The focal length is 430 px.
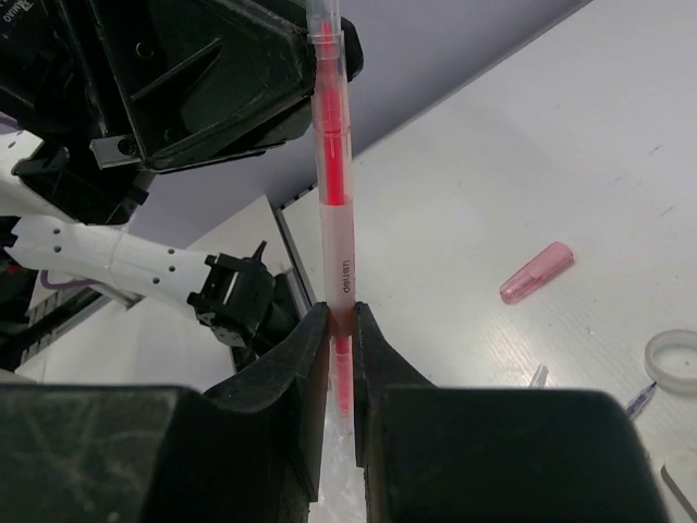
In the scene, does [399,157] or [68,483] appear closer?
[68,483]

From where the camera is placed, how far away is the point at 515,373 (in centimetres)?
40.9

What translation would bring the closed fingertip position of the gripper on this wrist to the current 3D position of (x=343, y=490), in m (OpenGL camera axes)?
(-0.008, -0.202, -0.254)

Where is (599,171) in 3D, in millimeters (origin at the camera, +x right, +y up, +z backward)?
(278, 100, -487)

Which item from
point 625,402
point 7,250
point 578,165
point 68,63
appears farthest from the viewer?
point 578,165

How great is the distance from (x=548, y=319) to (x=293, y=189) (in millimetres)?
490

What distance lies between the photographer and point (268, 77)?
0.113m

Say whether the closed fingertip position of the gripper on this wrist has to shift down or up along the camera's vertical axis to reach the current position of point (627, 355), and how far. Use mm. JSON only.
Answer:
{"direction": "down", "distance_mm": 67}

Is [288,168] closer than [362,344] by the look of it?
No

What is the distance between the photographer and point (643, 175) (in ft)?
1.513

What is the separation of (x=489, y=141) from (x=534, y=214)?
0.148 meters

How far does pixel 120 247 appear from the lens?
43.5cm

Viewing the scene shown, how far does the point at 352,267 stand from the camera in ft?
0.440

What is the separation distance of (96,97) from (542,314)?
16.09 inches

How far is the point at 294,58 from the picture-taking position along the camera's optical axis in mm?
103

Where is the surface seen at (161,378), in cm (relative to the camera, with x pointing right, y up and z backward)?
(-28.6, -17.5, -61.9)

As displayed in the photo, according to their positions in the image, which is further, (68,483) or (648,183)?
(648,183)

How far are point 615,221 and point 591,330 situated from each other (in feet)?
0.418

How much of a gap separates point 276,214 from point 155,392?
70.7 cm

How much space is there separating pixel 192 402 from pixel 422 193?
22.77 inches

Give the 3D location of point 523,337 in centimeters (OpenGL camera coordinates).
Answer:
(16.4, -7.8, -42.4)

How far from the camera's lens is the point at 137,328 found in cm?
71.1

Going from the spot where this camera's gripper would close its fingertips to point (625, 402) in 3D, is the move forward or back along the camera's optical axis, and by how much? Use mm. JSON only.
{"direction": "forward", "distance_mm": 207}

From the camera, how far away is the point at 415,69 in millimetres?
693

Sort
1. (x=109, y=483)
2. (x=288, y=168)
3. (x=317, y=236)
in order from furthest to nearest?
1. (x=288, y=168)
2. (x=317, y=236)
3. (x=109, y=483)

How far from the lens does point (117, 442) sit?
0.032 metres

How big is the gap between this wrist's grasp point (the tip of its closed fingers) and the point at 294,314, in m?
0.421
